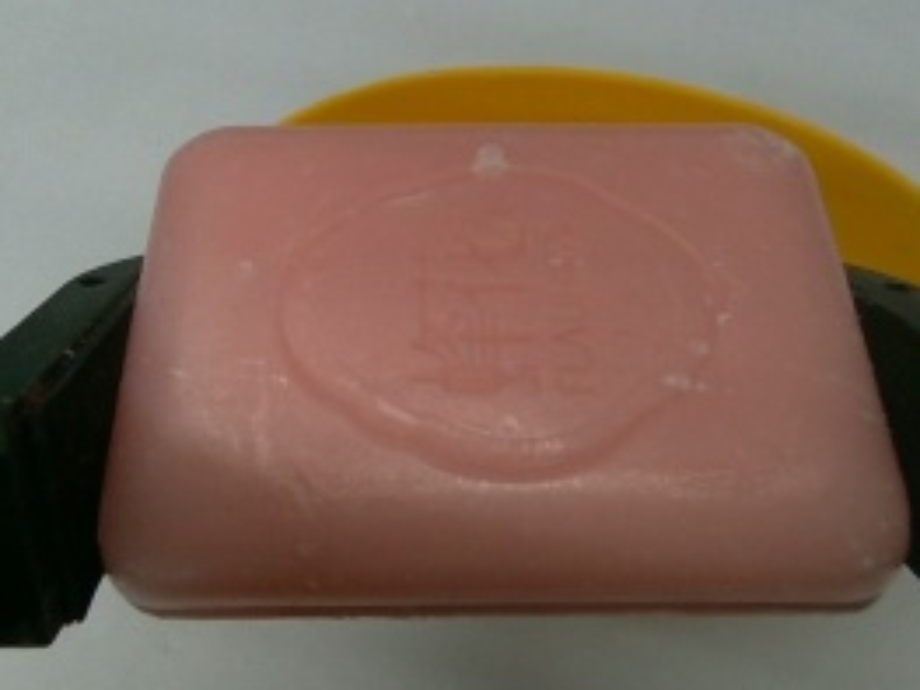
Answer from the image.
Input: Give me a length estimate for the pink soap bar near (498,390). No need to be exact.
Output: ~3 in.
